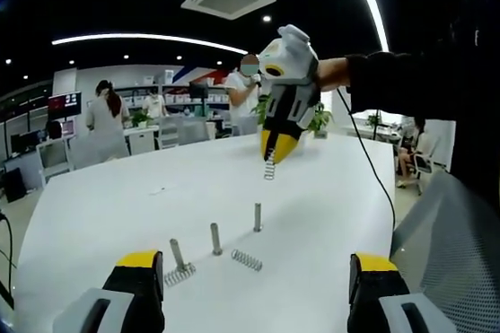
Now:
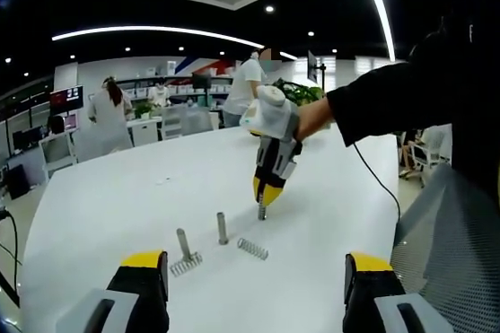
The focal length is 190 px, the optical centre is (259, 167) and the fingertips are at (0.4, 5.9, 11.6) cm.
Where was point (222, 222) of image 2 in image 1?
[215, 232]
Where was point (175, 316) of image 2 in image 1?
[170, 322]
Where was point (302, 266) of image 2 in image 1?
[297, 277]
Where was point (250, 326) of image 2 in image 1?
out of view
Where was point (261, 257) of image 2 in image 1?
[255, 268]
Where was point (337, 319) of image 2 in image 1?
[338, 326]
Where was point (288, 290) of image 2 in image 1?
[283, 301]
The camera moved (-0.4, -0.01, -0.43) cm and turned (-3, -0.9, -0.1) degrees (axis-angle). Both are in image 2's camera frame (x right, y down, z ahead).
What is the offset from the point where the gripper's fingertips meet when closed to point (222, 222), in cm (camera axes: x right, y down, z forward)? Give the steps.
Match in image 1: (215, 232)
Lens distortion: small
Without the rotation = (215, 232) rotated by (3, 0.9, 0.1) degrees = (219, 221)
Shift in x = 219 - 222 = -3 px, too small to triangulate
Estimated depth ≈ 28.2 cm
Right of the camera ≈ -5.8 cm
Down from the camera ≈ 8.5 cm
Offset = (right, down, depth) - fingertips = (-5.8, 8.5, 28.2) - (0.4, 5.9, 11.6) = (-6.2, 2.6, 16.6) cm
Would closing now pinch that exact spot? no
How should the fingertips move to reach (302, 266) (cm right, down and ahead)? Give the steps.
Match in image 1: (297, 277)
Lens distortion: too large to triangulate
Estimated depth ≈ 25.1 cm
Right of the camera ≈ 6.3 cm
Down from the camera ≈ 14.7 cm
Offset = (right, down, depth) - fingertips = (6.3, 14.7, 25.1) - (0.4, 5.9, 11.6) = (5.9, 8.8, 13.5) cm
Would closing now pinch that exact spot? no
